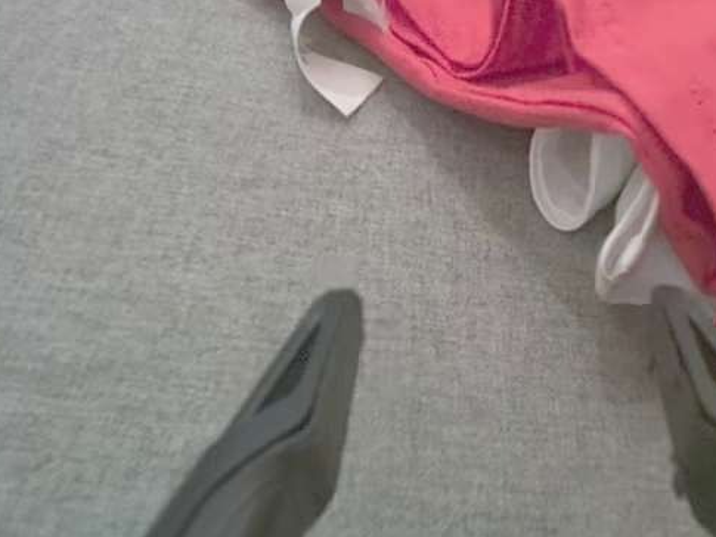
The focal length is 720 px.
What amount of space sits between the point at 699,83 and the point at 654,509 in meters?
0.081

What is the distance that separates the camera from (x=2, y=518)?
0.387ft

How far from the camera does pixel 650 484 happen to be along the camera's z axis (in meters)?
0.129

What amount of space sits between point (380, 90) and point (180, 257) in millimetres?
77

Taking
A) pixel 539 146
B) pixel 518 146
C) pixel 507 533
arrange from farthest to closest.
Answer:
pixel 518 146, pixel 539 146, pixel 507 533

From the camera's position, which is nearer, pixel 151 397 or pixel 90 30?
pixel 151 397

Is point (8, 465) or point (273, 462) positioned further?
point (8, 465)

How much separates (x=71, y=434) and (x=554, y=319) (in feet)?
0.303

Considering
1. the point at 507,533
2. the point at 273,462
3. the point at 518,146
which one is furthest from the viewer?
the point at 518,146

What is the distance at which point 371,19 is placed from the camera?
0.197m

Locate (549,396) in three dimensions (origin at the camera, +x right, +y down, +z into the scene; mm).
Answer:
(38, 25, 139)

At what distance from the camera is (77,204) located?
15.8 centimetres

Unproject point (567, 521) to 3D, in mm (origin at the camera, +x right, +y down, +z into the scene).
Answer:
(37, 45, 123)

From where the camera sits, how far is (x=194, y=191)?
165 millimetres

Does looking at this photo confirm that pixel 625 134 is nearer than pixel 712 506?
No

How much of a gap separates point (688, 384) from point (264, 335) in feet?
0.267

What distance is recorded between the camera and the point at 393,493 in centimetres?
12.5

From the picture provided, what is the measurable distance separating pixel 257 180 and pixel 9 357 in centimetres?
6.1

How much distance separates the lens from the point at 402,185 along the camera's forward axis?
0.174 metres

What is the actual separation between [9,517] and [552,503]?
8.6 cm

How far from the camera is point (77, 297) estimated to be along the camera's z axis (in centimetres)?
14.4

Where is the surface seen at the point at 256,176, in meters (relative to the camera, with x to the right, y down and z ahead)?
(-0.022, -0.021, 0.170)

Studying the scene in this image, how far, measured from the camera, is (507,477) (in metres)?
0.128
